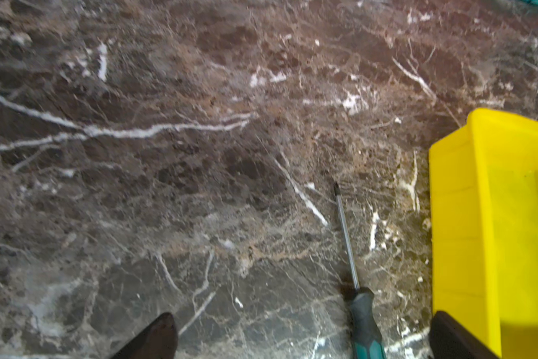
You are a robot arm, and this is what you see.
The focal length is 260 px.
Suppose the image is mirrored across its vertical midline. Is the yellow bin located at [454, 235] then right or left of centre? left
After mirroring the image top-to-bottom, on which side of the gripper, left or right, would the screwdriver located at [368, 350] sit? right
